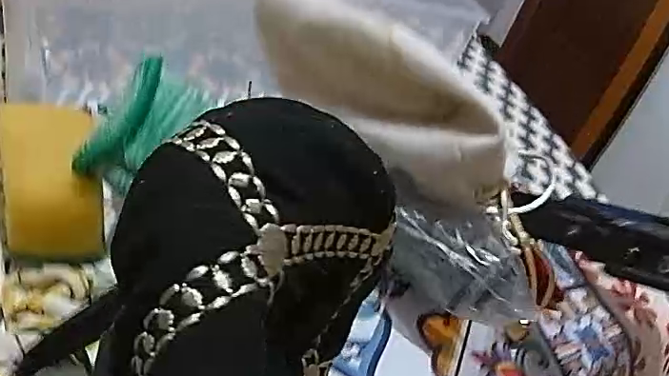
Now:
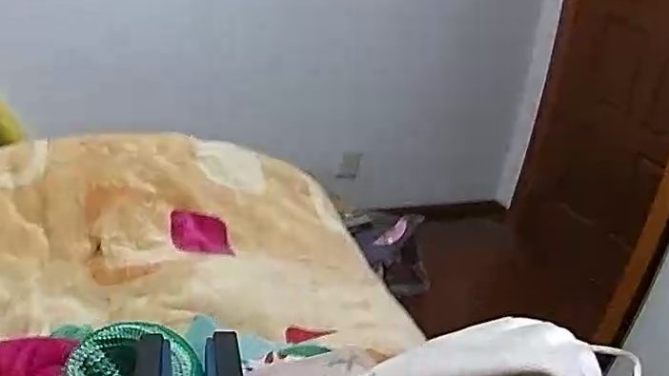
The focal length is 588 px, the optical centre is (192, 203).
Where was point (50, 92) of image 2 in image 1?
out of view
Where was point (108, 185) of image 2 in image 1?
out of view
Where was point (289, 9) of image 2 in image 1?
out of view
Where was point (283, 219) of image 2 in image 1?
out of view
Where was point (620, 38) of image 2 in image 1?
out of view
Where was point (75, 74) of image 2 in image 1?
out of view
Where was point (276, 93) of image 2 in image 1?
out of view
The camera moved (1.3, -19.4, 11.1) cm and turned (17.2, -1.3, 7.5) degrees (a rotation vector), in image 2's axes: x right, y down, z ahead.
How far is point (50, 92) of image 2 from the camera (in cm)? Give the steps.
In image 1: out of view, so can't triangulate
Depth ≈ 151.5 cm
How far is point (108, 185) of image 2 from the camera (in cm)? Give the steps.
In image 1: out of view, so can't triangulate
Depth ≈ 80.2 cm
